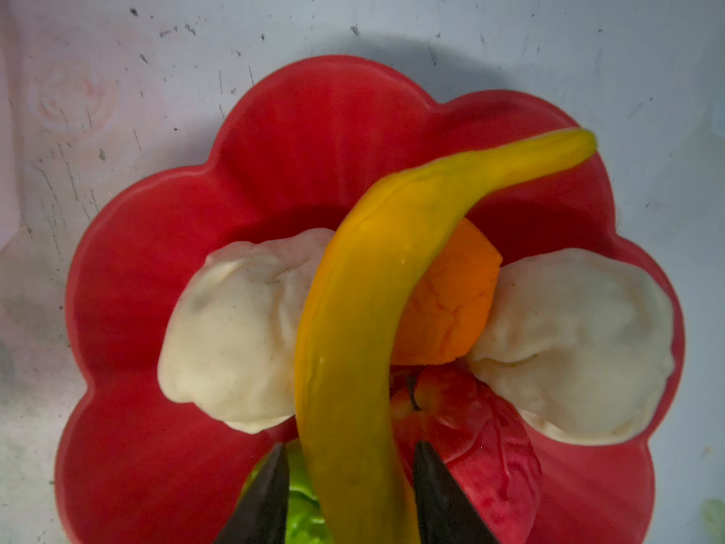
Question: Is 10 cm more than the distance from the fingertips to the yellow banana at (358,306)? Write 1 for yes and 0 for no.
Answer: 1

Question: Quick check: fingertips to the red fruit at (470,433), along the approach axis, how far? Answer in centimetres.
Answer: Something like 1.9 cm.

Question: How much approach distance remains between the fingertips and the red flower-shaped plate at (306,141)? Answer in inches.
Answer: Approx. 3.0 in.

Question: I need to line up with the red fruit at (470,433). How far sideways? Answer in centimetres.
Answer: I'd say 4.8 cm to the right.

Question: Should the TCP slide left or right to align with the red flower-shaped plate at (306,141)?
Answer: Hmm, left.

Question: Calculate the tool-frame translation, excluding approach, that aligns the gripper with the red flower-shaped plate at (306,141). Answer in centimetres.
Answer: It's 1.5 cm to the left and 8.0 cm up.

